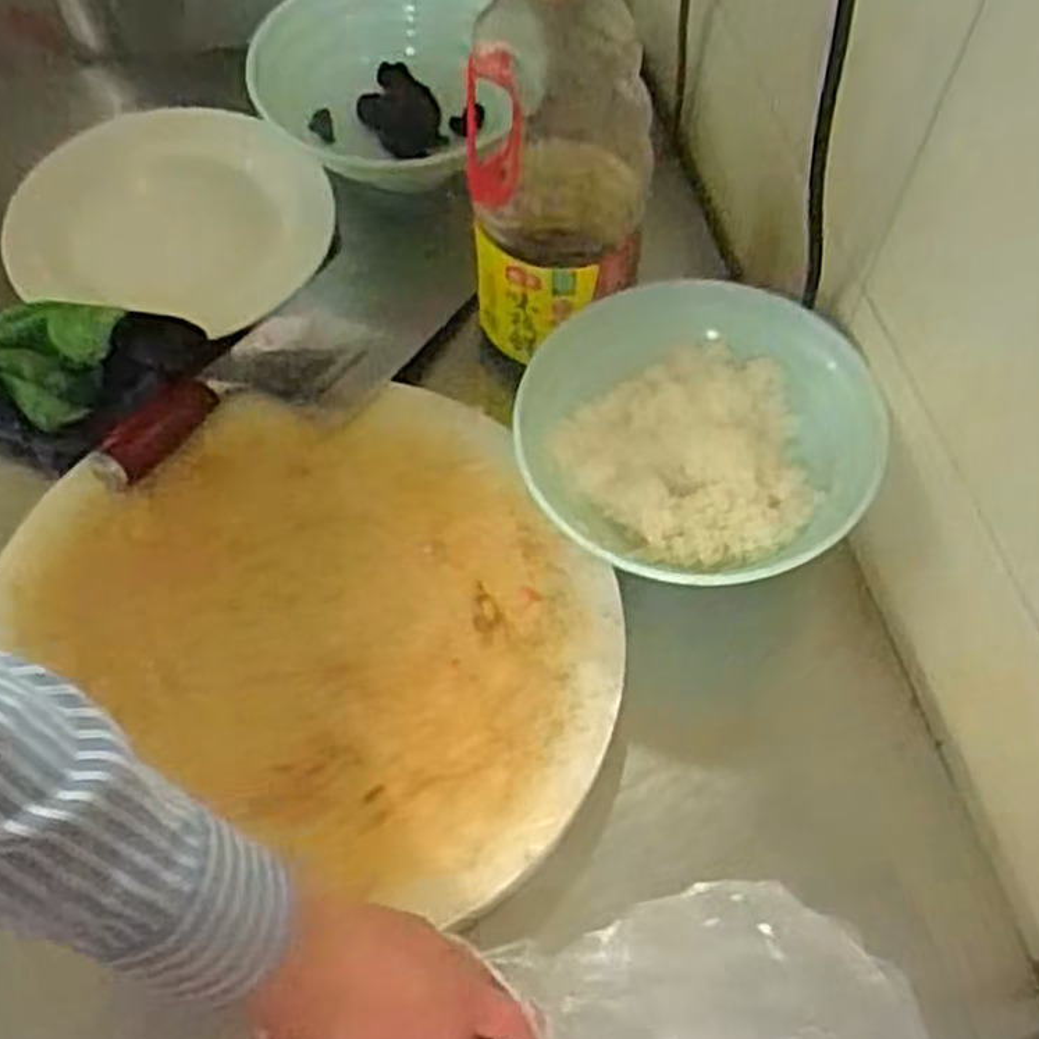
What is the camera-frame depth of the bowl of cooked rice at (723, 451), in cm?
68.3
